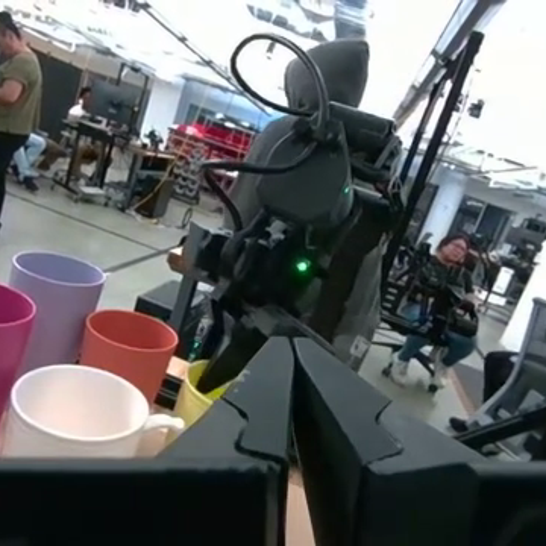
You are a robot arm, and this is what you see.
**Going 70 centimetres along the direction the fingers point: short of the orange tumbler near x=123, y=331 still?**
no

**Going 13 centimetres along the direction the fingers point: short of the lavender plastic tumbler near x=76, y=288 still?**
yes

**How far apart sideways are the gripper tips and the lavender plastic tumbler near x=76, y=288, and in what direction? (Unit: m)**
Probably 0.15 metres left.

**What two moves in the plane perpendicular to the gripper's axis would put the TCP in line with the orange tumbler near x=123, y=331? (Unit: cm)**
Move 13 centimetres left and 14 centimetres down.

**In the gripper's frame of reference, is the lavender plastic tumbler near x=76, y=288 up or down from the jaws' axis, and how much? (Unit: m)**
It's 0.09 metres down in the gripper's frame.

